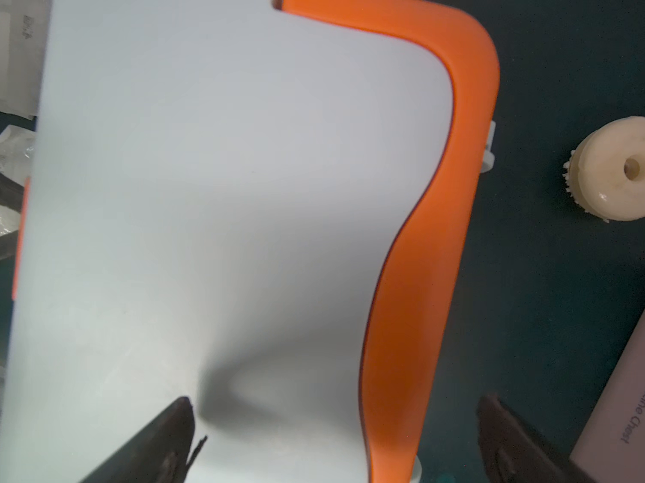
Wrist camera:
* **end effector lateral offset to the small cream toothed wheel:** right 0.221 meters
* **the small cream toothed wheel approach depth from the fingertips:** 0.161 meters
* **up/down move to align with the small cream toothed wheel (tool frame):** up 0.044 meters
